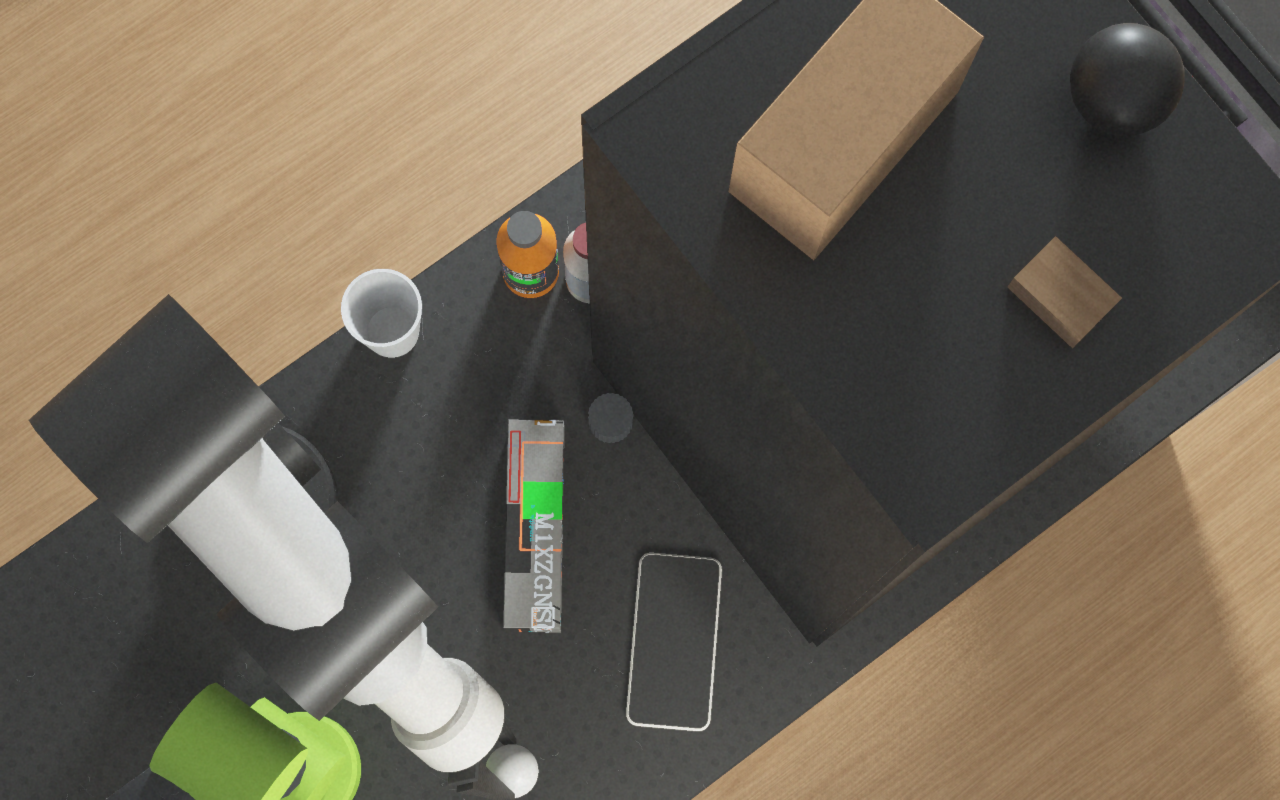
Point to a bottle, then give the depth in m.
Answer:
[528, 254], 1.753 m

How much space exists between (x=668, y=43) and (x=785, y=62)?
1619mm

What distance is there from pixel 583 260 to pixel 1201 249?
669 millimetres

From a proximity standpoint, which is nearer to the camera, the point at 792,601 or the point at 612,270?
the point at 612,270

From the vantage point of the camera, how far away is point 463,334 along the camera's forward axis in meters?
1.855

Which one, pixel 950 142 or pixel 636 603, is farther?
pixel 636 603

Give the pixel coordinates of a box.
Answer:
(534, 526)

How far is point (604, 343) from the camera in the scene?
1.716 meters

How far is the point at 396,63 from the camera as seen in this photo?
2814 mm

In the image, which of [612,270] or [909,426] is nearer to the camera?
[909,426]

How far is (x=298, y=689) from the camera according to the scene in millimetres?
1371

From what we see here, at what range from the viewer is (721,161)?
1.221 metres

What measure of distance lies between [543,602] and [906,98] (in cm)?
75.8

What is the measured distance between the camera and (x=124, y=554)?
1.808 meters

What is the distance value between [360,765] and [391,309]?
1.361 ft

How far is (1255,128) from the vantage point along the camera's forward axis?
1.410m

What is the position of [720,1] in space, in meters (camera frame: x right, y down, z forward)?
(0.114, -0.564, 2.840)

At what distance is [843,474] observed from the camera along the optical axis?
121.3 centimetres

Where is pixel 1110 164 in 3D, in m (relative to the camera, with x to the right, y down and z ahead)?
(0.287, -0.144, 1.224)
